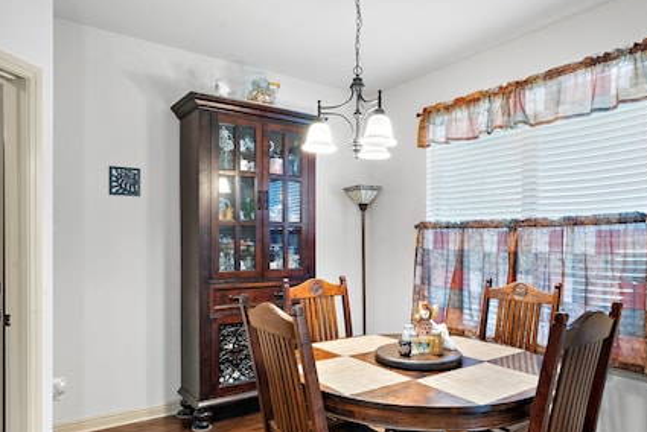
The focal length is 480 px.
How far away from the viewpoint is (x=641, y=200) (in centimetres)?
250

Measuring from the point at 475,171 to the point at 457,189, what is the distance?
0.21 meters

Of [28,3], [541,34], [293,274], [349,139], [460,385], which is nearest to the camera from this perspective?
[460,385]

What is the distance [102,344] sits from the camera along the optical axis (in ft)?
10.6

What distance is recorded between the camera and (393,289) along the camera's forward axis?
4.12 m

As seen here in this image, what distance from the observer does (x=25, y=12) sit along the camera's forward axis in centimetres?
226

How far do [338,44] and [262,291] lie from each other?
1.82 meters

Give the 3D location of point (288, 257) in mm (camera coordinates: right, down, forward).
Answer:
(-256, 324, 3623)

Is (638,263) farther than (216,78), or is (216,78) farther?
(216,78)

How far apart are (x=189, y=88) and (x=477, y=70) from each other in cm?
209

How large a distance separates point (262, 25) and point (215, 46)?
1.70 feet

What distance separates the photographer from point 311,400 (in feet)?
4.92

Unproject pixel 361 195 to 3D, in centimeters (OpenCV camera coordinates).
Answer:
(34, -17, 418)

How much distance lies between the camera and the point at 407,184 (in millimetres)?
4077

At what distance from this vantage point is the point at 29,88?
226 centimetres

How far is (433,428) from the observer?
4.75ft

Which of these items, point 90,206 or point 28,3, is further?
point 90,206

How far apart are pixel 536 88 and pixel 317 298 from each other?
1.89 metres

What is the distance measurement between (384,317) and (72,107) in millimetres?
2835

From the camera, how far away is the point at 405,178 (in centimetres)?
409

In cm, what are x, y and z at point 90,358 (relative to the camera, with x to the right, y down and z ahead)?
(-152, 94, 317)

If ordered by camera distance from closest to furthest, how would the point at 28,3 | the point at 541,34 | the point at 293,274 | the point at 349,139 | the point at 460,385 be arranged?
the point at 460,385, the point at 28,3, the point at 541,34, the point at 293,274, the point at 349,139
